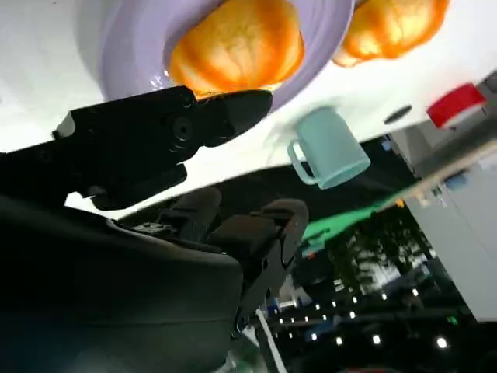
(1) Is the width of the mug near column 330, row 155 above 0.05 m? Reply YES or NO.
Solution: YES
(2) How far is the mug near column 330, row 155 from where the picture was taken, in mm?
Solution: 400 mm, roughly.
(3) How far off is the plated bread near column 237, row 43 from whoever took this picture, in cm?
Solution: Its depth is about 19.3 cm.
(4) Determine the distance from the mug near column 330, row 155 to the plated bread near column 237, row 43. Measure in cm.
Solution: Roughly 24.1 cm in a straight line.
